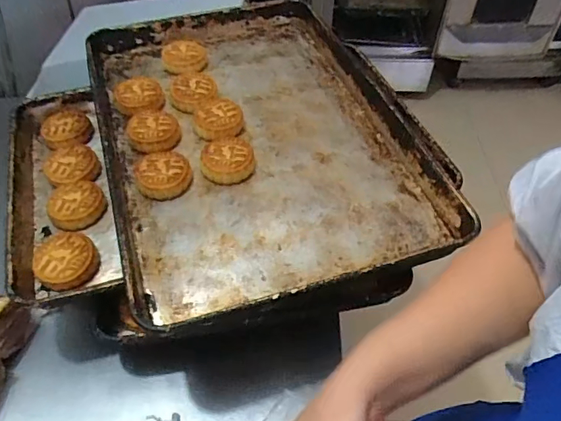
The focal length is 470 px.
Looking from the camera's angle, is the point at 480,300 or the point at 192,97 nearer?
the point at 480,300

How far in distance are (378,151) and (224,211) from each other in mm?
244

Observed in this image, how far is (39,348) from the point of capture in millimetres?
633

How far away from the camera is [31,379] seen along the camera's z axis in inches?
23.82

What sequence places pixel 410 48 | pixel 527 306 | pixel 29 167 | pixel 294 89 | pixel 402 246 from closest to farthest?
pixel 527 306 → pixel 402 246 → pixel 29 167 → pixel 294 89 → pixel 410 48

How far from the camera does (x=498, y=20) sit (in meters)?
1.946

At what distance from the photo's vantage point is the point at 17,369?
61.5 centimetres

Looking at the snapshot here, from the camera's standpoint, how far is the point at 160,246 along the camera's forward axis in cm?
57.9

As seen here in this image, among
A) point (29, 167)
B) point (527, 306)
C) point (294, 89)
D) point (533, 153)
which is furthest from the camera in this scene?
point (533, 153)

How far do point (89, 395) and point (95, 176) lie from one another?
1.013ft

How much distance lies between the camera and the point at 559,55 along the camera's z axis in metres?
2.176

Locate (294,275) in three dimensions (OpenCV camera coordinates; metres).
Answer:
(0.016, 0.076, 0.548)

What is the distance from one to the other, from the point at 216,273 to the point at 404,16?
186.6 centimetres

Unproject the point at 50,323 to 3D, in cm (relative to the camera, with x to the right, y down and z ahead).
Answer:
(-32.3, 15.9, 65.0)

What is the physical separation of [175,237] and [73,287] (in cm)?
14.4

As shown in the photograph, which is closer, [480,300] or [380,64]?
[480,300]

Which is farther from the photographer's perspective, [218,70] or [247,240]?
[218,70]

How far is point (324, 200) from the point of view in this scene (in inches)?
24.48

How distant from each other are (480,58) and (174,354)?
6.629 ft

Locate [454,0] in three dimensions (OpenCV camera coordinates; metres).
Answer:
(0.660, -0.799, 1.826)

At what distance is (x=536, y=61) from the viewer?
85.79 inches

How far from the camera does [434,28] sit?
6.781 feet

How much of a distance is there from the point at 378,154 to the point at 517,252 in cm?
34.2
